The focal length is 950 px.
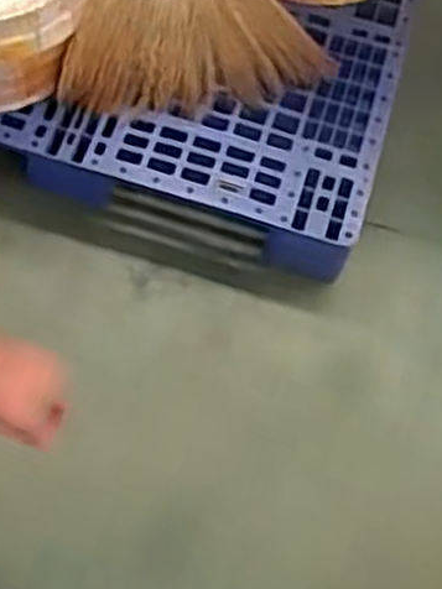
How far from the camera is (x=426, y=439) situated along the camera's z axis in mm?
1729

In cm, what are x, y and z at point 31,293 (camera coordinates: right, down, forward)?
(-35.2, -0.2, 175.5)

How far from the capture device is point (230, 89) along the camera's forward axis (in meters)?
1.788

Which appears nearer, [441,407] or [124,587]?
[124,587]

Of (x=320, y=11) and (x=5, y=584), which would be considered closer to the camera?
(x=5, y=584)

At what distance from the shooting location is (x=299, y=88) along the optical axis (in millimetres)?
1810

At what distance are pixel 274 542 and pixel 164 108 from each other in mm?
795

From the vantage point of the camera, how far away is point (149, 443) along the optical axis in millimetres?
1688

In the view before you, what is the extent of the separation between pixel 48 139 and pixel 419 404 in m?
0.822

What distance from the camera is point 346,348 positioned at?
1.780 metres

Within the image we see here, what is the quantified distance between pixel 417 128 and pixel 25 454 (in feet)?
3.373

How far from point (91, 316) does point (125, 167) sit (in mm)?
283

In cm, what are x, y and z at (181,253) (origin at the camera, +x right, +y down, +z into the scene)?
(-7.6, -8.0, 180.1)

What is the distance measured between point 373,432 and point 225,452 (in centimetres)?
26.4

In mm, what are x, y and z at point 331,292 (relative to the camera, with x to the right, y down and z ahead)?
(202, -6, 1780)

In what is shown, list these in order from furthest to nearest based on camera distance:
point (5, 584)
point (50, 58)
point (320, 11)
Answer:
1. point (320, 11)
2. point (50, 58)
3. point (5, 584)

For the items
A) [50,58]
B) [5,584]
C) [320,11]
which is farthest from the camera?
[320,11]

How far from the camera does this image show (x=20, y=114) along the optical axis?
170.5cm

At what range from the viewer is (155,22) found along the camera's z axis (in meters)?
1.682

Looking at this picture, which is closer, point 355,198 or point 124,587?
point 124,587

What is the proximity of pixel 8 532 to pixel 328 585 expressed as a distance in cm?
52.8

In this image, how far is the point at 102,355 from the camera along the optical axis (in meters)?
1.738

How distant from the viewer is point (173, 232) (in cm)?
181.7
